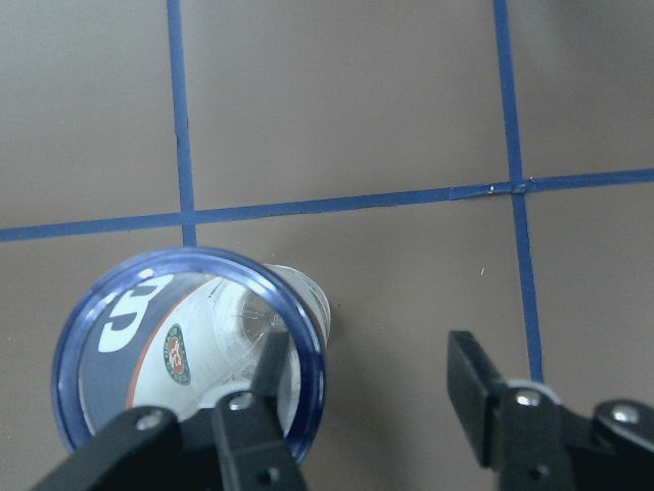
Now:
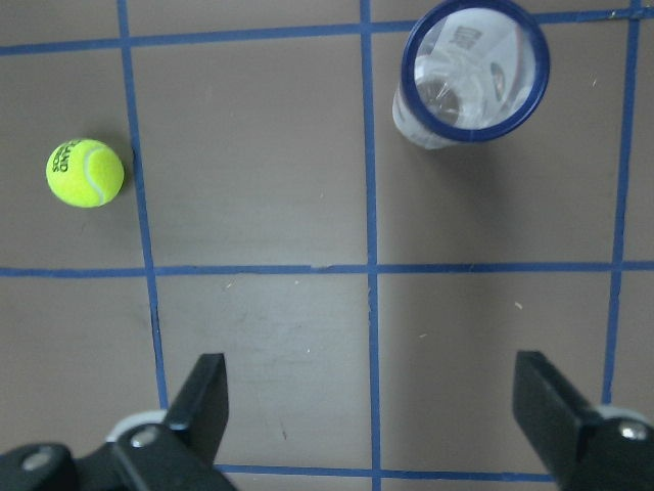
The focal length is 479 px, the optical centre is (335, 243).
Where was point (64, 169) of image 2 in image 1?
out of view
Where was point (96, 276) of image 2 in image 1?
out of view
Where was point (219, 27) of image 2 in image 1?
out of view
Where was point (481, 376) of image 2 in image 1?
out of view
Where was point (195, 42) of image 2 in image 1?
out of view
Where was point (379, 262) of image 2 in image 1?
out of view
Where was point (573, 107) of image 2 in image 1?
[462, 302]
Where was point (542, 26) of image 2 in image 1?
[405, 207]
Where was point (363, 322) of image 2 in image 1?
out of view
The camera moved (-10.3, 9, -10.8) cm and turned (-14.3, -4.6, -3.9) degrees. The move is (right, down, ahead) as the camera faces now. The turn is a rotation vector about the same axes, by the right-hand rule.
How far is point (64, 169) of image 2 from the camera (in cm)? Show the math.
In image 1: out of view, so can't triangulate
Depth by eye ≈ 43.2 cm
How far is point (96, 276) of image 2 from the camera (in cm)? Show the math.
In image 1: out of view, so can't triangulate
Depth by eye ≈ 51.8 cm
